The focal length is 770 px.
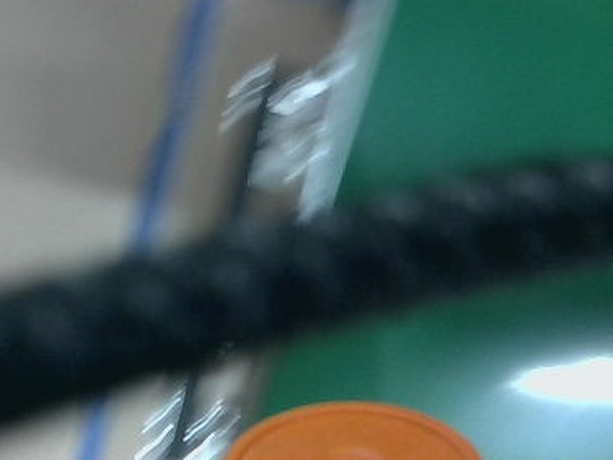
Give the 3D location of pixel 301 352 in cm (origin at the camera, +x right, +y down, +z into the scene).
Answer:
(-0.1, 3.6, 22.5)

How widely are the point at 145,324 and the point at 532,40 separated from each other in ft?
0.430

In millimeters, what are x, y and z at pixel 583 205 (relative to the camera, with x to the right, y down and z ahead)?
(75, -7, 210)

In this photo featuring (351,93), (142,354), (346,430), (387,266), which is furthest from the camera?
(351,93)

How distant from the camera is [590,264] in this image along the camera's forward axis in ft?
0.715

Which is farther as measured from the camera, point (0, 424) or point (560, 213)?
point (560, 213)

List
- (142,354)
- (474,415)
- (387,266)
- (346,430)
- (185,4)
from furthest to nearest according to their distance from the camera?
(185,4), (474,415), (387,266), (142,354), (346,430)

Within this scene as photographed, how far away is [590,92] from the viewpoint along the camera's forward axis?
0.723 ft

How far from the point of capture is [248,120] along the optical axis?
279 millimetres

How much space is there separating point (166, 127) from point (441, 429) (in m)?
0.171

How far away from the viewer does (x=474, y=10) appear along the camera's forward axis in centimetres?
21.2

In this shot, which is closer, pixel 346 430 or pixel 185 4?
pixel 346 430

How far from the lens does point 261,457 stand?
0.454 feet

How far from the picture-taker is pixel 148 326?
168mm

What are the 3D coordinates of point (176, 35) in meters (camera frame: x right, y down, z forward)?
(-0.046, -0.069, 0.272)

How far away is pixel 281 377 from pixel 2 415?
8.6 cm

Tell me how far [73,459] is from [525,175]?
0.203m

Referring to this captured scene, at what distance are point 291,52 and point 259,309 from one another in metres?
0.128

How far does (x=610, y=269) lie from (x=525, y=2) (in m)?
0.082

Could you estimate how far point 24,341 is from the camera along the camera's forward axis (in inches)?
6.08

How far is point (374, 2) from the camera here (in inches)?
8.23

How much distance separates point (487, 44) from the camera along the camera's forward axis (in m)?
0.214

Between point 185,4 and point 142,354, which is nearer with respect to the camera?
point 142,354
